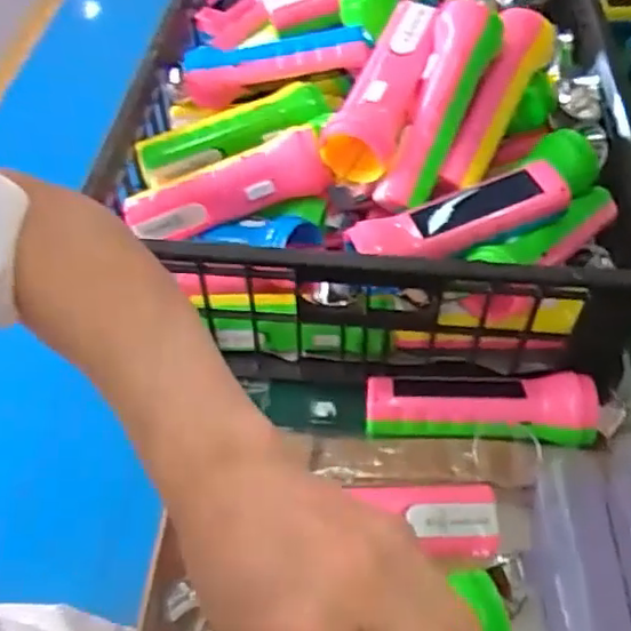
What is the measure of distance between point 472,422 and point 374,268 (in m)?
0.134

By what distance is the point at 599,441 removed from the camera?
0.492 meters

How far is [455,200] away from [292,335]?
15.9cm

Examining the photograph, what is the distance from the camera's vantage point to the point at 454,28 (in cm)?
51.2

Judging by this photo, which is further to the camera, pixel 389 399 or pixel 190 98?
pixel 190 98

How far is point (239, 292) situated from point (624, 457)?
0.296m

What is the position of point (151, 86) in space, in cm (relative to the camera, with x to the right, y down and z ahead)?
(-14.0, -19.6, 61.5)

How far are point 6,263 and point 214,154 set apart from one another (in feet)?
0.880

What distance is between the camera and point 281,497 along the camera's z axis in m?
0.254

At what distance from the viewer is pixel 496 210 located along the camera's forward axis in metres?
0.492

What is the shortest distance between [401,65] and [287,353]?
233mm

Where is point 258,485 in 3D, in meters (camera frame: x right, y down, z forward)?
(-0.020, 0.061, 0.261)

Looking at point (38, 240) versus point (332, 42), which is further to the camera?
point (332, 42)

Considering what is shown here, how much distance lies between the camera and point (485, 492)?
1.507ft

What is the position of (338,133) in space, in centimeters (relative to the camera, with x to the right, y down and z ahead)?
(1.7, -12.7, 49.7)

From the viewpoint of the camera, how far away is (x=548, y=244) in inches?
20.06

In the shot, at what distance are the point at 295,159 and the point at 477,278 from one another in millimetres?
169

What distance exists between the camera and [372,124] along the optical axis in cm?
50.3

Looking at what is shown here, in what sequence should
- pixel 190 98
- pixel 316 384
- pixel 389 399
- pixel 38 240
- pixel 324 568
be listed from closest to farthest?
pixel 324 568, pixel 38 240, pixel 389 399, pixel 316 384, pixel 190 98

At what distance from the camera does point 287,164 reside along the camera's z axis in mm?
534

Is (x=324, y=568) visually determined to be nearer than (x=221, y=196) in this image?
Yes

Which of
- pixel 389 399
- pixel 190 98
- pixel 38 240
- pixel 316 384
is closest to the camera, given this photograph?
pixel 38 240

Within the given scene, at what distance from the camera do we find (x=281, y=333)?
21.63 inches
